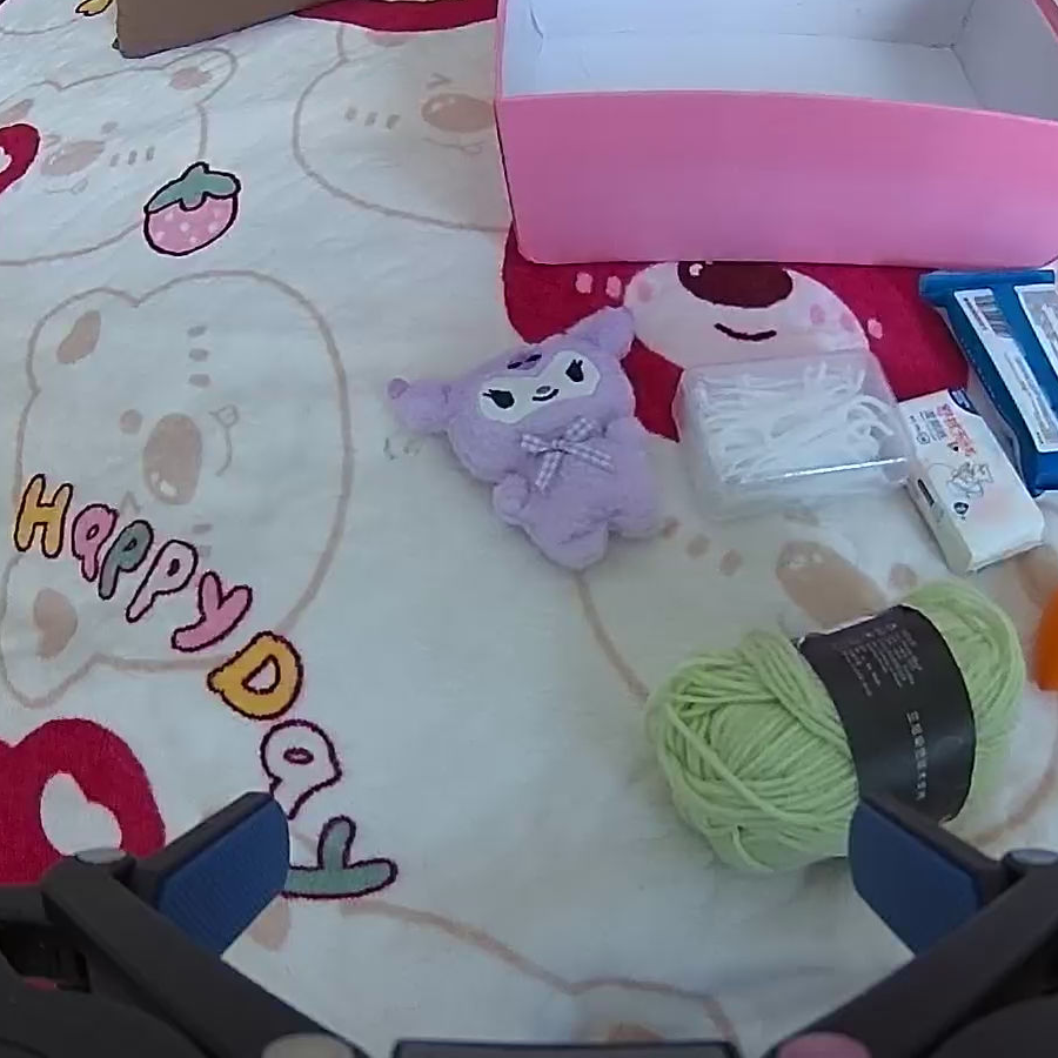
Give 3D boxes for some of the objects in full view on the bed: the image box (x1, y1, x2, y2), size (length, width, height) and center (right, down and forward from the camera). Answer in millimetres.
purple plush toy: [388, 307, 659, 569]; [102, 101, 29]; [7, -31, 347] mm
clear plastic cotton swab box: [676, 350, 911, 518]; [91, 60, 25]; [105, -37, 344] mm

